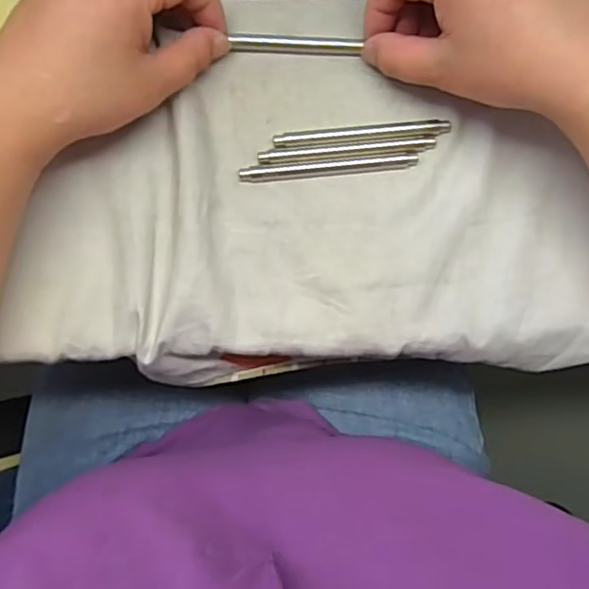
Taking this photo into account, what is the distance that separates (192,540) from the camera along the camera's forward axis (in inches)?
10.45

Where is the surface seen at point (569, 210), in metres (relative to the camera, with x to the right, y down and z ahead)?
(0.150, -0.047, 0.334)

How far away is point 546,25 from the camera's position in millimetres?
253

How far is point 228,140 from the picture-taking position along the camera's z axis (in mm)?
327

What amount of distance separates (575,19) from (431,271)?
0.136m

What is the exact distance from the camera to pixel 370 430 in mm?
478

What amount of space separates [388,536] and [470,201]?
0.167 m

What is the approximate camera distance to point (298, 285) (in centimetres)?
32.5

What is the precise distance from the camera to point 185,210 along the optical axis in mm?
316

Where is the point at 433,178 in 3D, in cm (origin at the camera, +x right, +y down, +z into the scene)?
(7.5, -6.3, 32.9)

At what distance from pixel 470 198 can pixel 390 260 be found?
2.16 inches

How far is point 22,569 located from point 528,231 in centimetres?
27.7

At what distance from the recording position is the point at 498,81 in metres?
0.273

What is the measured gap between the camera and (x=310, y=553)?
0.269m

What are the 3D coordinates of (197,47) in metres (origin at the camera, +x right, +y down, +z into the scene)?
(-0.048, -0.124, 0.305)

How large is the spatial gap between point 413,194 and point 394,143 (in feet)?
0.095

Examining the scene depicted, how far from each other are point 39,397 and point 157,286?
0.262m

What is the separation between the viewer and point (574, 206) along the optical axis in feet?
1.094
